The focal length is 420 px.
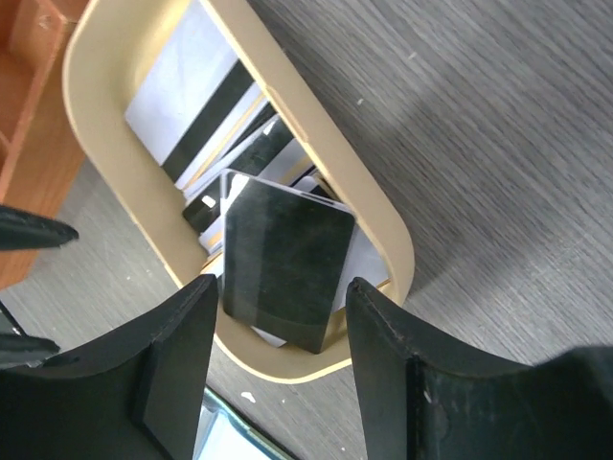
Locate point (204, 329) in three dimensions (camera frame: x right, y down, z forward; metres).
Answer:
(-0.031, 0.031, 0.126)

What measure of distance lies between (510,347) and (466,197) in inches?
2.75

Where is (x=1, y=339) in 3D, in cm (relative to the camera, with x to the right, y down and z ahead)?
(-11.0, 4.0, 14.3)

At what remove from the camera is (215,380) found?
27.9cm

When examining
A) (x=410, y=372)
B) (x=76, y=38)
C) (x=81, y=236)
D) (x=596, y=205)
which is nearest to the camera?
(x=410, y=372)

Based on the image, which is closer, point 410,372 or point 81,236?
point 410,372

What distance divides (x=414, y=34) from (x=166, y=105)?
0.401 ft

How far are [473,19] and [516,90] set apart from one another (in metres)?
0.03

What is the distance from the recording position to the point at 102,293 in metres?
0.31

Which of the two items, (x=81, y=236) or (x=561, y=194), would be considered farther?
(x=81, y=236)

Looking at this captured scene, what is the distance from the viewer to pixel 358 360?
125 mm

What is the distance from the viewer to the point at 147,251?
10.60 inches

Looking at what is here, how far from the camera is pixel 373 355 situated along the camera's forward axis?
104mm

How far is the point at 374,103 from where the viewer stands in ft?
0.58

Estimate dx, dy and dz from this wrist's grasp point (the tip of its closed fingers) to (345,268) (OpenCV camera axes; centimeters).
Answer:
(2.5, -0.4, 1.6)

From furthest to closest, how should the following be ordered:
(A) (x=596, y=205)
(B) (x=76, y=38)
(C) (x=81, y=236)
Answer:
1. (C) (x=81, y=236)
2. (B) (x=76, y=38)
3. (A) (x=596, y=205)

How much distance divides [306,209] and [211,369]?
0.17 m

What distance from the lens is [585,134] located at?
0.15 m

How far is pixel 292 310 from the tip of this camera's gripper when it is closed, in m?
0.04

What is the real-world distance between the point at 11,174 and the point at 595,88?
281 millimetres

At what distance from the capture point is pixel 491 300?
7.18 inches

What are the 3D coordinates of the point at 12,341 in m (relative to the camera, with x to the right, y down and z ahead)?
(-0.107, 0.041, 0.145)

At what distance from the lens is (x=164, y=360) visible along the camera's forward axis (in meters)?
0.08

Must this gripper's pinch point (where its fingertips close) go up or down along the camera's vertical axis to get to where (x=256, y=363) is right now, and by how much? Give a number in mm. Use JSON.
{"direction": "down", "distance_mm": 45}

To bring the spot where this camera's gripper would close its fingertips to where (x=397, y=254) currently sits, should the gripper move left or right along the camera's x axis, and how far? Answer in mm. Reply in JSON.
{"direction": "right", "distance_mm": 44}

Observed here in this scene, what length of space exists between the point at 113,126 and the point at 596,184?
0.722 ft

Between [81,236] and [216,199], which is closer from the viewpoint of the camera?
[216,199]
